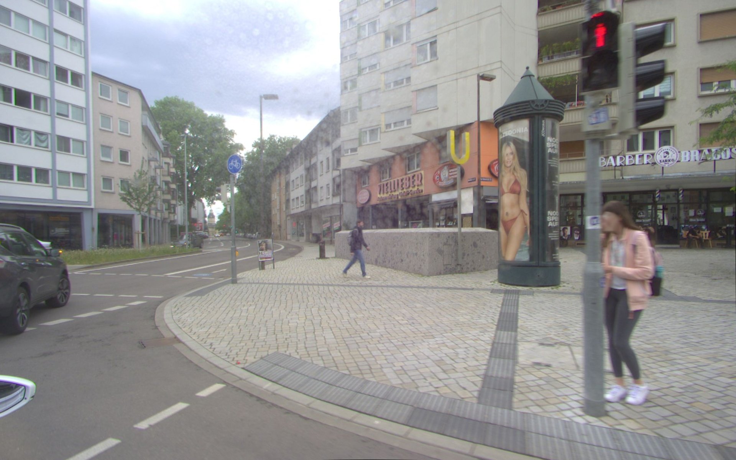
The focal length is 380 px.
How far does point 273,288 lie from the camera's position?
34.9 ft

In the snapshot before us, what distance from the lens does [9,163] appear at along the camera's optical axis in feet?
93.5

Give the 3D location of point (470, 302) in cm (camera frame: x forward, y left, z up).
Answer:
(775, -210, -129)

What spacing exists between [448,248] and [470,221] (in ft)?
31.8

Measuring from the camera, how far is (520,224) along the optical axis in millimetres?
9380

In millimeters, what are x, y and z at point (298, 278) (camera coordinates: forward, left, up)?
(12561, 2321, -1317)

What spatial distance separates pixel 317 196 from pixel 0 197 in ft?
95.7

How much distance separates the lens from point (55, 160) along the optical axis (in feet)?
102

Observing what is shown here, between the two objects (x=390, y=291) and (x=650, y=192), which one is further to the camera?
(x=650, y=192)

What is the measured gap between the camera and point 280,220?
68099 millimetres

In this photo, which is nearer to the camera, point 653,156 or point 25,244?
point 25,244

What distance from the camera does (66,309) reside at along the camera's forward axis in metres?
7.92

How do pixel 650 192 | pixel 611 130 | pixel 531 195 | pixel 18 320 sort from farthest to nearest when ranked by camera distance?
pixel 650 192
pixel 531 195
pixel 18 320
pixel 611 130

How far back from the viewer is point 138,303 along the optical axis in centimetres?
869

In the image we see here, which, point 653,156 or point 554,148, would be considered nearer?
point 554,148

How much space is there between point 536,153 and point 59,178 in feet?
123

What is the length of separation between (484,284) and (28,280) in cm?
950

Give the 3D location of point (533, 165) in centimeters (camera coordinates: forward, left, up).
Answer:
(920, -404, 167)

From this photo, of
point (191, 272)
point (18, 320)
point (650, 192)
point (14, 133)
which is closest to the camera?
point (18, 320)

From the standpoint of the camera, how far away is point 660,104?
9.39ft

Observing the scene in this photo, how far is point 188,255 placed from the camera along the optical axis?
24.2m

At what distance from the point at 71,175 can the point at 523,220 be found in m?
37.7

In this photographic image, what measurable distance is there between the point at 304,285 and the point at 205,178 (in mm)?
71498
